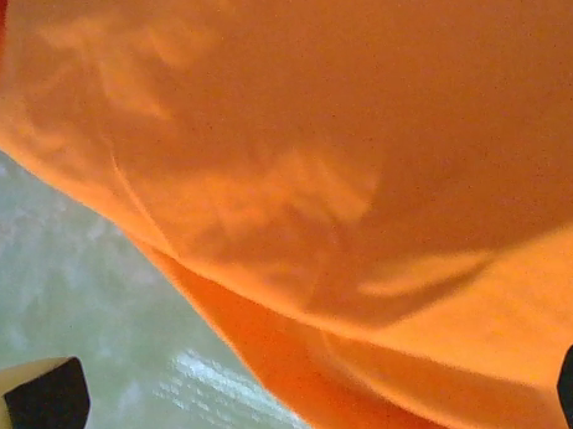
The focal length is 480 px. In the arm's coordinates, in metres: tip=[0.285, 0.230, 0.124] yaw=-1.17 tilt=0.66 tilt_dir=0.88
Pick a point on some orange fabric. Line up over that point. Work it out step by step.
Orange fabric: at (336, 112)
Going straight down, the gripper lands at: (395, 326)
Offset right in the image ≈ -0.019 m
Offset up in the image ≈ 0.075 m
Image right, in the arm's axes = (cos(yaw), sin(yaw)) = (cos(-1.17), sin(-1.17)) = (0.390, -0.921)
Image up, in the arm's axes = (-sin(yaw), cos(yaw)) = (0.921, 0.390)
Move = offset right × image right + offset up × image up = -0.019 × (0.390, -0.921) + 0.075 × (0.921, 0.390) = (0.062, 0.047) m
New position = tip + move = (0.285, 0.230) + (0.062, 0.047) = (0.347, 0.277) m
Distance to move = √(0.062² + 0.047²) = 0.078 m
Lined up before moving (within 0.02 m)? 0.078 ≥ 0.02, so no
